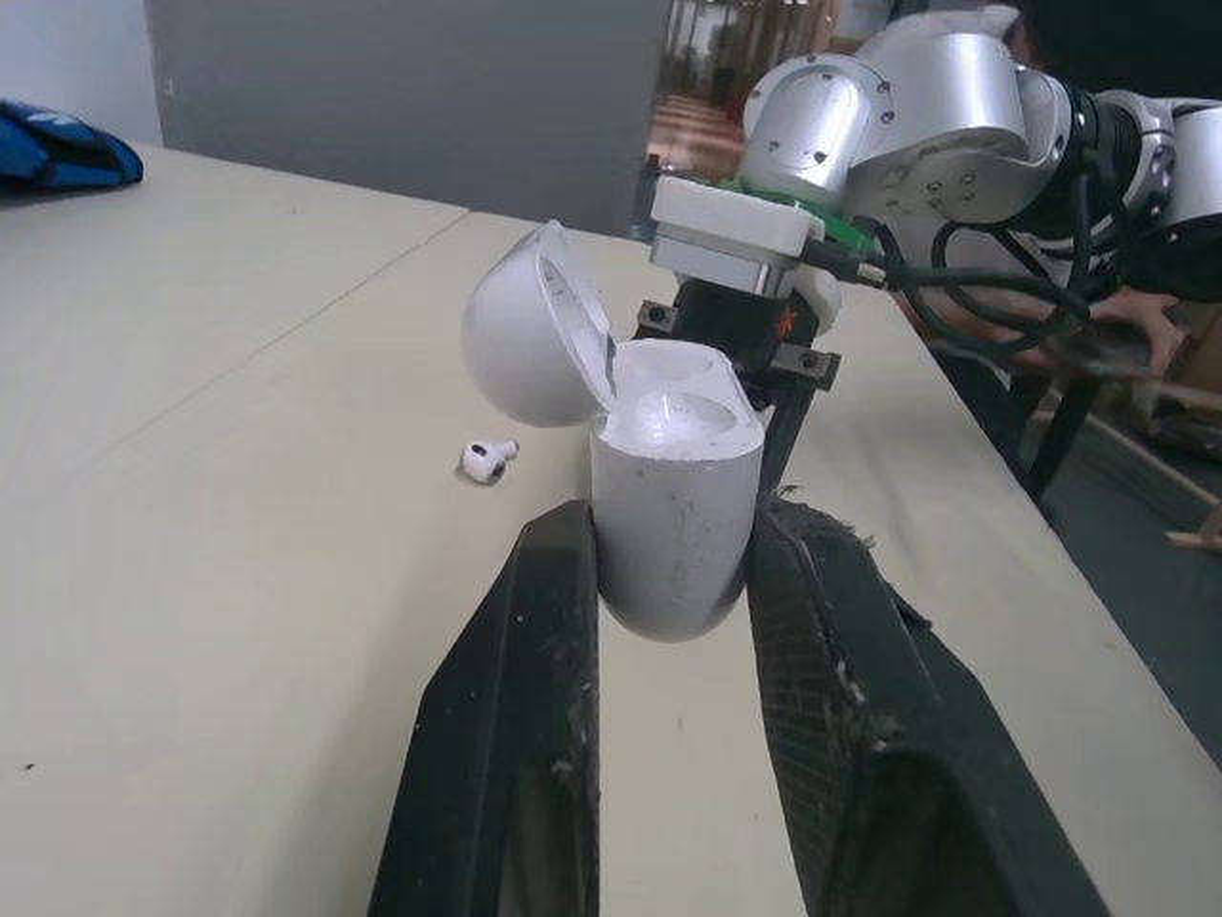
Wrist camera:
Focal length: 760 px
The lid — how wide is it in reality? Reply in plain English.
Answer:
Around 1.9 cm across.
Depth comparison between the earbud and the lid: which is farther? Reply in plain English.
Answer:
It would be the earbud.
